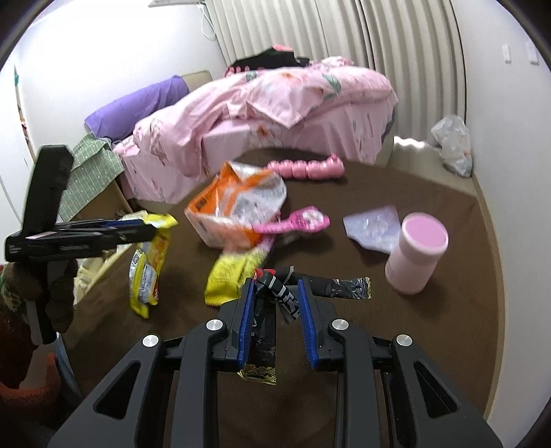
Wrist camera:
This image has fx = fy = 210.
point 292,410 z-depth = 13 centimetres
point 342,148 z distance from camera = 45 centimetres
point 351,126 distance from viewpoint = 45 centimetres
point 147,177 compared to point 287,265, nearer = point 287,265
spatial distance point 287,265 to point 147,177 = 122 centimetres
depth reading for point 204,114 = 58 centimetres
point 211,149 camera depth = 60 centimetres
